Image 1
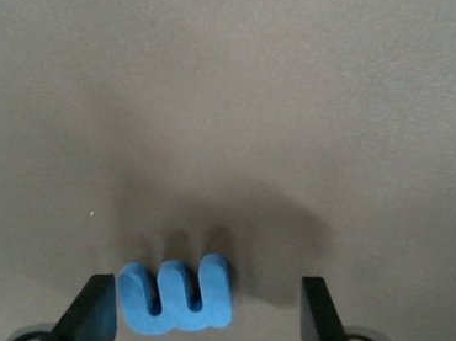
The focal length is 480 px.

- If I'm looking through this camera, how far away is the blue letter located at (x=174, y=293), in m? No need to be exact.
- From the lens, the blue letter located at (x=174, y=293) is about 0.16 meters away.
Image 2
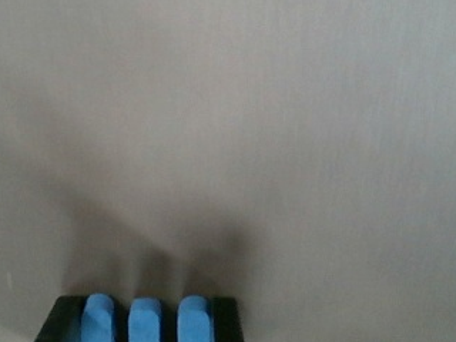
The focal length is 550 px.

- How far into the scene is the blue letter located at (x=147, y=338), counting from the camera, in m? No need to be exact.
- The distance from the camera to the blue letter located at (x=147, y=338) is 0.15 meters.
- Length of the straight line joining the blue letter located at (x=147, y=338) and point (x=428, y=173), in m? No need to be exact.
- The vector from the blue letter located at (x=147, y=338) to point (x=428, y=173) has a length of 0.09 meters.
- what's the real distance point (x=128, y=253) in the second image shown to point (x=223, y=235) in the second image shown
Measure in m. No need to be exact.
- Point (x=128, y=253) in the second image shown and point (x=223, y=235) in the second image shown are 0.03 meters apart.
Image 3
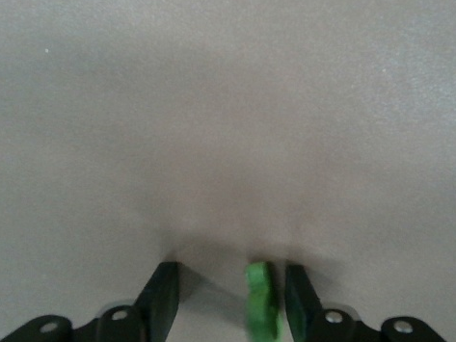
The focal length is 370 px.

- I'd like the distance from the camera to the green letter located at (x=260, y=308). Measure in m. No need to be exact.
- The green letter located at (x=260, y=308) has a depth from the camera of 0.14 meters.
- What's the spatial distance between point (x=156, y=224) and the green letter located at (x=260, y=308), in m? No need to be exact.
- The straight-line distance between point (x=156, y=224) and the green letter located at (x=260, y=308) is 0.05 meters.
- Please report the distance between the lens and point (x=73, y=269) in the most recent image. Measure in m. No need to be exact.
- Point (x=73, y=269) in the most recent image has a depth from the camera of 0.16 meters.
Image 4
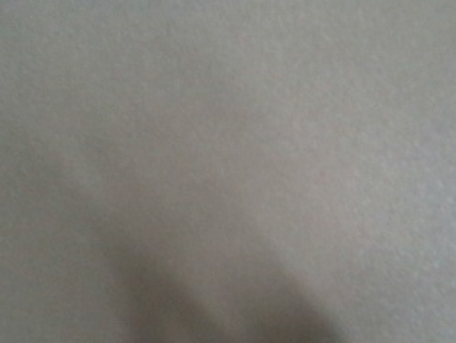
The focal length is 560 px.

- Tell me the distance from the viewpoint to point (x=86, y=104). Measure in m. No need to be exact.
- From where the picture was taken, point (x=86, y=104) is about 0.14 meters away.
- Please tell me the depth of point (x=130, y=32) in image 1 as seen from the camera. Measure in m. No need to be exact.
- Judging by eye, point (x=130, y=32) in image 1 is 0.14 meters from the camera.
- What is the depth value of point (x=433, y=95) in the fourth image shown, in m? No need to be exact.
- The depth of point (x=433, y=95) in the fourth image shown is 0.14 meters.
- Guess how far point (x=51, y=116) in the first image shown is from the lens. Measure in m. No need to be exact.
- From the lens, point (x=51, y=116) in the first image shown is about 0.15 meters away.
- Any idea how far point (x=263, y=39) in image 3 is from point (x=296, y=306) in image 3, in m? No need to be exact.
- A straight line from point (x=263, y=39) in image 3 to point (x=296, y=306) in image 3 would be 0.10 meters long.
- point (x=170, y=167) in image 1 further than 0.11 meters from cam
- Yes.
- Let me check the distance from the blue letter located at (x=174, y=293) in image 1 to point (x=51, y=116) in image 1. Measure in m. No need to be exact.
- Point (x=51, y=116) in image 1 lies at a distance from the blue letter located at (x=174, y=293) in image 1 of about 0.07 meters.
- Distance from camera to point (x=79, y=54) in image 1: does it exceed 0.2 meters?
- No.
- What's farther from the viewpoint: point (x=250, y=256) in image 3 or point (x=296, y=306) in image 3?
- Between point (x=250, y=256) in image 3 and point (x=296, y=306) in image 3, the object deeper in the scene is point (x=250, y=256) in image 3.
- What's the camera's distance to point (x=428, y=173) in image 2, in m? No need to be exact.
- From where the picture was taken, point (x=428, y=173) in image 2 is about 0.15 meters away.
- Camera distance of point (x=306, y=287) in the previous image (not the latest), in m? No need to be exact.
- The depth of point (x=306, y=287) in the previous image (not the latest) is 0.14 meters.
